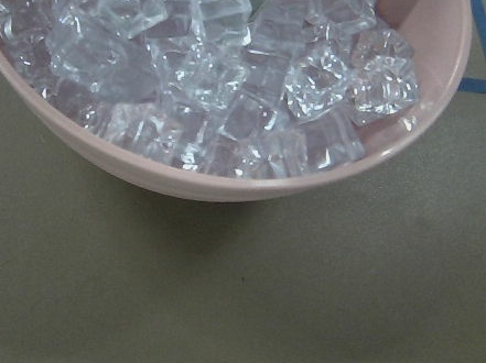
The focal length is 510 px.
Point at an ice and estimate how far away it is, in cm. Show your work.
Pixel: (222, 6)
Endpoints: (192, 20), (252, 8)
Size in pixels = √((252 - 192)² + (20 - 8)²) = 61 px
Real size ≈ 2.8 cm
Distance from the camera = focal length · real size / size in pixels = 510 · 2.8 / 61 = 23.4 cm
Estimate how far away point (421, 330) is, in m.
0.246
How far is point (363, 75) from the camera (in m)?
0.231
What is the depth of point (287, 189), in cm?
16.4
